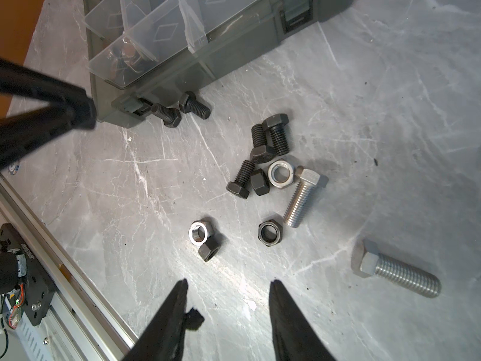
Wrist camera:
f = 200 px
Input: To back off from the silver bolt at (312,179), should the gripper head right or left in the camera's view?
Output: Left
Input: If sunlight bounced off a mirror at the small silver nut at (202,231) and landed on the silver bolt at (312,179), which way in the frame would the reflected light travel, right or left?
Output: Right
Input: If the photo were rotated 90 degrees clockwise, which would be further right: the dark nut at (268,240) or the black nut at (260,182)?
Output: The black nut
